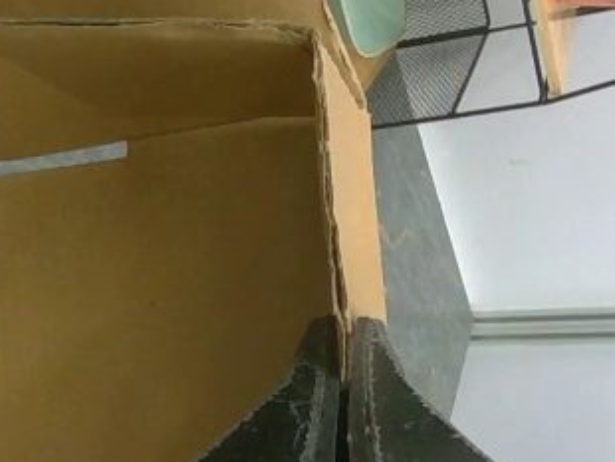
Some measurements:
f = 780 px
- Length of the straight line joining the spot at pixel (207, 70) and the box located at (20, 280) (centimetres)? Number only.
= 7.4
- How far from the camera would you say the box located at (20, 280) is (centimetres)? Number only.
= 18.8
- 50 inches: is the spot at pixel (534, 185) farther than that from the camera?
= no
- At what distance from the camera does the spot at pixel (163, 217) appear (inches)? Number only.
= 7.0
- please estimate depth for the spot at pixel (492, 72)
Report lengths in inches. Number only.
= 28.6
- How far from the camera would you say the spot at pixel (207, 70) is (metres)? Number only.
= 0.152
